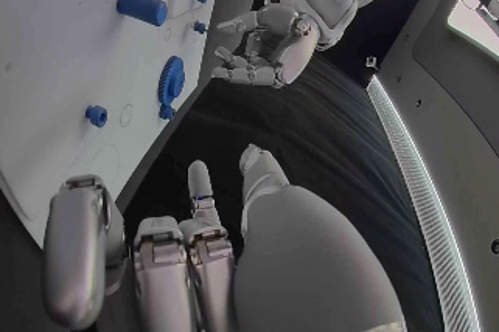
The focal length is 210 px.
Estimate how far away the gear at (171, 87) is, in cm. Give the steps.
Real size ~ 7.7 cm
Edge pixels: (171, 58), (171, 117)
Size in pixels = 117 - 58 = 59 px
Depth = focal length * real size / size in pixels = 210 * 7.7 / 59 = 27.4 cm
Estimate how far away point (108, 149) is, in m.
0.196
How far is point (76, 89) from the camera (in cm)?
11.1
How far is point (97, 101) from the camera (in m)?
0.143
